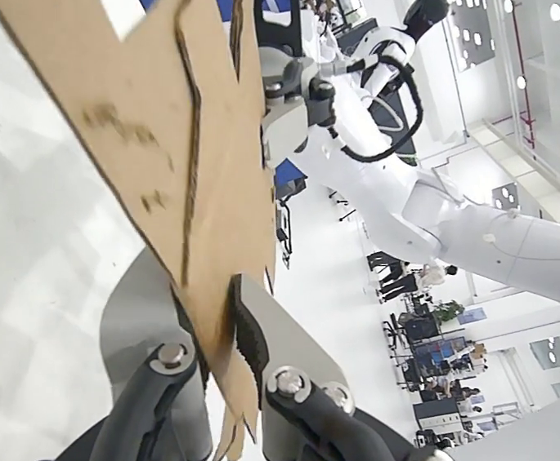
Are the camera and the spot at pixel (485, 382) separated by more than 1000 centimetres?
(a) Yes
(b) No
b
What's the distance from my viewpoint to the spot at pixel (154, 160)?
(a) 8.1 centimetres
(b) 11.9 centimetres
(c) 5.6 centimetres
a
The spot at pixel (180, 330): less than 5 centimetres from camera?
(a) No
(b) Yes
a
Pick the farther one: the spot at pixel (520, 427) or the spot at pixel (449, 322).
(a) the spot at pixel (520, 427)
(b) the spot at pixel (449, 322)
b
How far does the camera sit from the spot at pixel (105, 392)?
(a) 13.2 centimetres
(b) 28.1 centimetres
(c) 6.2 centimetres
b
